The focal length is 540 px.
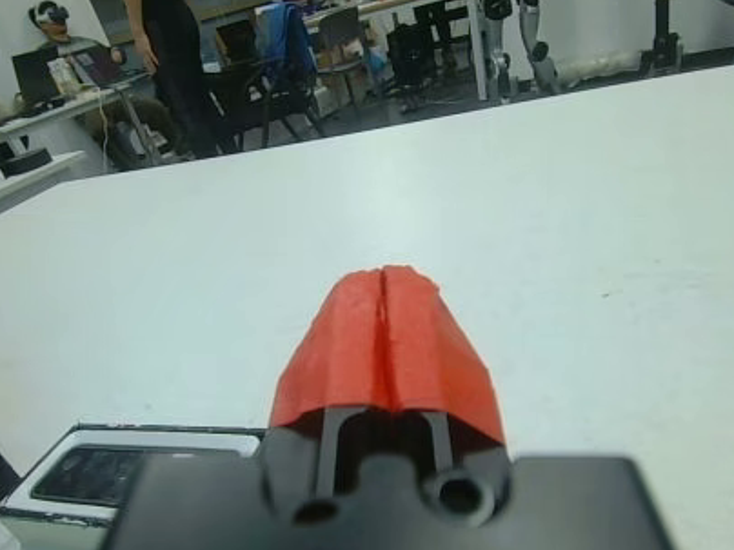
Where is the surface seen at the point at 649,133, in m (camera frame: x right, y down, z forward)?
(0.270, -0.135, 0.528)

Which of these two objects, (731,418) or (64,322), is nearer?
(731,418)

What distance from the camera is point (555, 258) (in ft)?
1.086

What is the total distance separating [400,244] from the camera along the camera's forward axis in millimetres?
416

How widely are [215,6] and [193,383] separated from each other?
4.136m

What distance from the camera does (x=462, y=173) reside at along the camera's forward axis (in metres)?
0.555

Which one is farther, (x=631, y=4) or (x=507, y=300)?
(x=631, y=4)

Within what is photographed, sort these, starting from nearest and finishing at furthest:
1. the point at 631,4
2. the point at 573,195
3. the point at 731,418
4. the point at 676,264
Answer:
the point at 731,418 < the point at 676,264 < the point at 573,195 < the point at 631,4

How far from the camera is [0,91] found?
10.235 ft

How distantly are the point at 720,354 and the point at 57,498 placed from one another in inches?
10.57

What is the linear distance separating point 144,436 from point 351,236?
0.264 m

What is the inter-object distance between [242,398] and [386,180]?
36.8 centimetres

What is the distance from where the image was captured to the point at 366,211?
1.663 feet

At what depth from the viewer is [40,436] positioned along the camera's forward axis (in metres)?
0.282

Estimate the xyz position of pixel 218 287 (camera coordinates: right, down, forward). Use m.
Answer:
(-0.114, 0.010, 0.420)

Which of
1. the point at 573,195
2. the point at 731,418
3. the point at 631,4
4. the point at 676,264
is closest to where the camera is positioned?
the point at 731,418

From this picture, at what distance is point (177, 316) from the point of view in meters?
0.388

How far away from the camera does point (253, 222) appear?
1.834ft

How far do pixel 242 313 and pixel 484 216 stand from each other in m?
0.198

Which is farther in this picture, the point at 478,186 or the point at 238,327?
the point at 478,186

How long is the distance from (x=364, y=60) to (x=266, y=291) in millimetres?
3353

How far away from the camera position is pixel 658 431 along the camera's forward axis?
0.187 m

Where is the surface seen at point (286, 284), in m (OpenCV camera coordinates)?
(-0.058, 0.007, 0.395)
